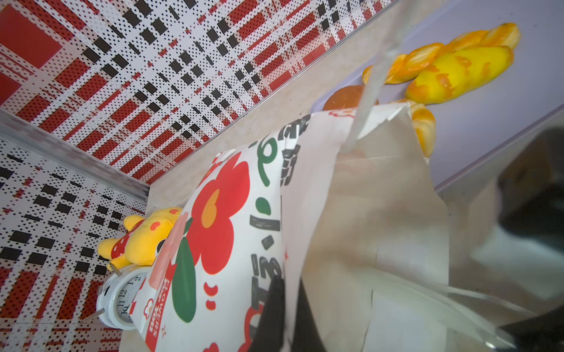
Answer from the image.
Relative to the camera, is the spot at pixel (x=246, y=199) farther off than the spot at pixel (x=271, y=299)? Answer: Yes
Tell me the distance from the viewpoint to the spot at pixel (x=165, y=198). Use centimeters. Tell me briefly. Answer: Roughly 51.4 cm.
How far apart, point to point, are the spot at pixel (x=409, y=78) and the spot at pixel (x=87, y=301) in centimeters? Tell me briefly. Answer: About 71.2 cm apart.
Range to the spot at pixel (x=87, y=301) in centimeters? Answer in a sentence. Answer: It's 38.9 cm away.
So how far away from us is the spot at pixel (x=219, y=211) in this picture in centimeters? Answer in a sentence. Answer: The spot at pixel (x=219, y=211) sits about 14.1 cm away.
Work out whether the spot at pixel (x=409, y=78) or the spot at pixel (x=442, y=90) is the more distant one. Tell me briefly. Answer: Farther: the spot at pixel (x=409, y=78)
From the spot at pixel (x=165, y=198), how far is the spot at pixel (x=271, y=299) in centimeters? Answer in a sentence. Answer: That's roughly 53.4 cm.
